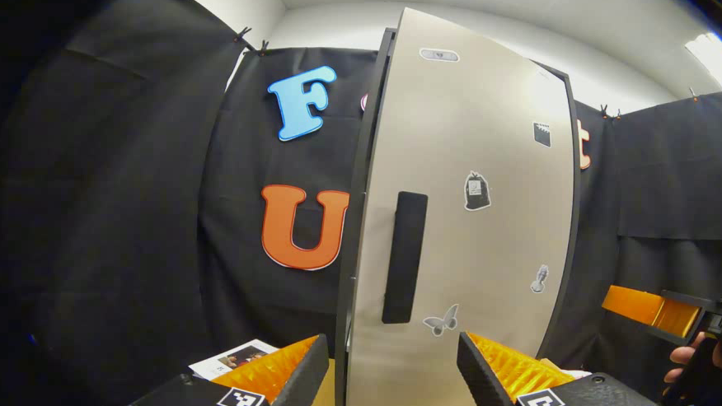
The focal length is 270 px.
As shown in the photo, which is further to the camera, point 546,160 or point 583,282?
point 583,282

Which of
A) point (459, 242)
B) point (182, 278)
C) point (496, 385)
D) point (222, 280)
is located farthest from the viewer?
point (222, 280)

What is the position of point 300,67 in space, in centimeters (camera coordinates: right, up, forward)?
(-25.9, 61.1, 90.1)

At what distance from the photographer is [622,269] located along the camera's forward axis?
0.679m

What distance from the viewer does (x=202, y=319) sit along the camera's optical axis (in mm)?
739

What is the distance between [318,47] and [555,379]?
1208 millimetres

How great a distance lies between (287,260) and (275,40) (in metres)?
1.058

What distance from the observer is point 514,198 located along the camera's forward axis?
0.319 m

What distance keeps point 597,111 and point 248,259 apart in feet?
5.429

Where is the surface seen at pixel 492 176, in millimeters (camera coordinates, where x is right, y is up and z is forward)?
(171, 43, 316)

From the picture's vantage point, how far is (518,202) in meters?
0.320

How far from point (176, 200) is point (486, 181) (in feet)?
2.728

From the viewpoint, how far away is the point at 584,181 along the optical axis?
78.1 centimetres

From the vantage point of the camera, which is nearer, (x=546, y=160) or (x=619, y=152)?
(x=546, y=160)

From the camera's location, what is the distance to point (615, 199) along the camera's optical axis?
0.753 meters

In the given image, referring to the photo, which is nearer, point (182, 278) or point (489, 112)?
point (489, 112)

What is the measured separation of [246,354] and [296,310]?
0.883 ft

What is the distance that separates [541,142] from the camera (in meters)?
0.331

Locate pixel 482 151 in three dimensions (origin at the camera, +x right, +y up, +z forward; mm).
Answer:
(157, 81, 315)

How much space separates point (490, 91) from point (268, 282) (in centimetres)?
83.1

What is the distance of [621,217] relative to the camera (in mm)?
734

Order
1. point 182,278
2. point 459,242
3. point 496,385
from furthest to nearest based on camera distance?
point 182,278, point 459,242, point 496,385

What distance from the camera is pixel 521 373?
0.242ft
